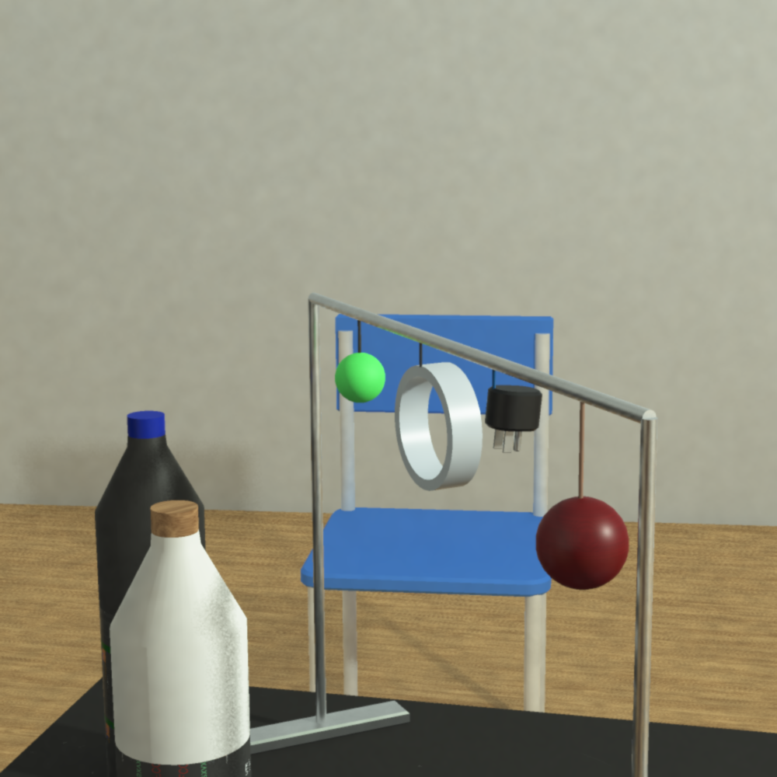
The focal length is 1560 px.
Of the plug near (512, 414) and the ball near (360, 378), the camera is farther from the ball.
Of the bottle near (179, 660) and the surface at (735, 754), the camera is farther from the surface at (735, 754).
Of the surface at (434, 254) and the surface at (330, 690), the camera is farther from the surface at (434, 254).
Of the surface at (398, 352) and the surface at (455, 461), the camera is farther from the surface at (398, 352).
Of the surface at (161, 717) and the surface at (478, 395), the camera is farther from the surface at (478, 395).
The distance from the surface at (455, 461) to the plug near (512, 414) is 9 cm.
